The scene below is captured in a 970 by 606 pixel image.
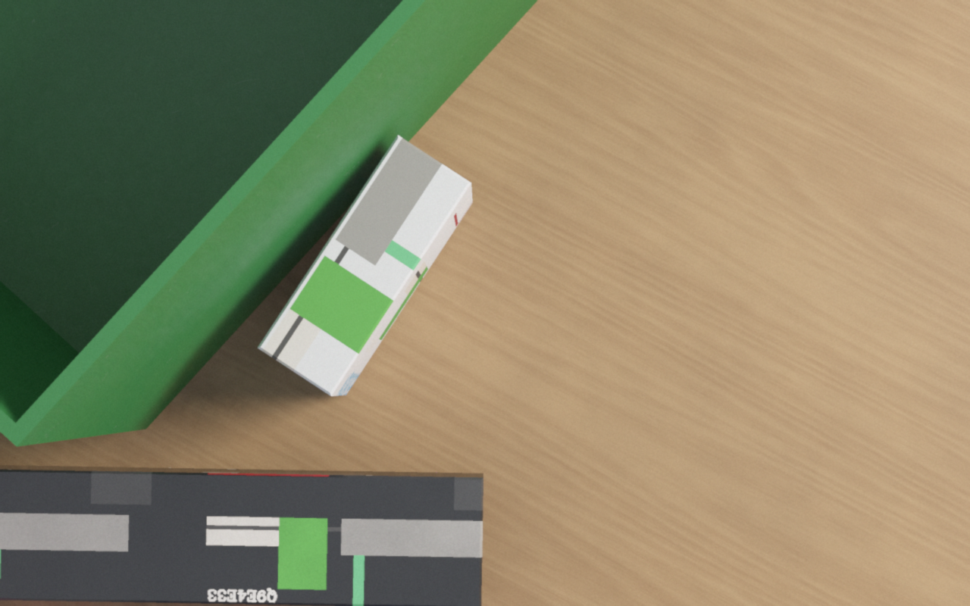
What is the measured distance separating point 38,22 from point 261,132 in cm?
9.1

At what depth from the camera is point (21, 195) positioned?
2.606ft

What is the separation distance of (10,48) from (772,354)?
0.298 metres

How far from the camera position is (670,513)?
793mm

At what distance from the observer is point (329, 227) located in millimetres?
794

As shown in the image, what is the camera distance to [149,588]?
75.4 centimetres

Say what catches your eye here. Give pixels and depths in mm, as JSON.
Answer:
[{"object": "box", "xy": [368, 268], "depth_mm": 717}]

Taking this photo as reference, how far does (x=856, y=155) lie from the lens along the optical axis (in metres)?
0.798

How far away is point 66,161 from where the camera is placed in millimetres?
795

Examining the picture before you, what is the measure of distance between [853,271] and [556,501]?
0.137 meters

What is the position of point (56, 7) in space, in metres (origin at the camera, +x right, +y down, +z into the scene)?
(-0.156, -0.108, 0.797)

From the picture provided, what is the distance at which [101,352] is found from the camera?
57.5 cm

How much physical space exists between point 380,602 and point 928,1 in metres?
0.295

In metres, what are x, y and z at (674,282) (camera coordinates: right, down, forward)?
(0.069, -0.007, 0.796)

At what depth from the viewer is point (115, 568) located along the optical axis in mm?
755
